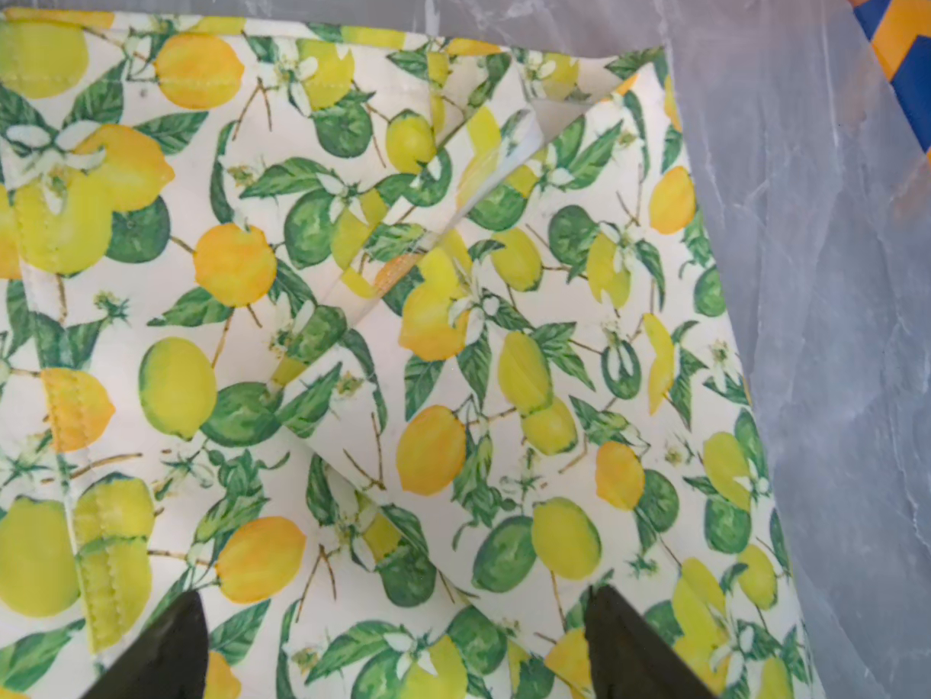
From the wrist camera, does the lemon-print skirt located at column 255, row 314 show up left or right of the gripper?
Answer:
Left.
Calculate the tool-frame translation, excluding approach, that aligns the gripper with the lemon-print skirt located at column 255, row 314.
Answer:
4.5cm left and 2.1cm up.
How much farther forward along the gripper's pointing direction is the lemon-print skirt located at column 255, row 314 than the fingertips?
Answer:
About 7.7cm.
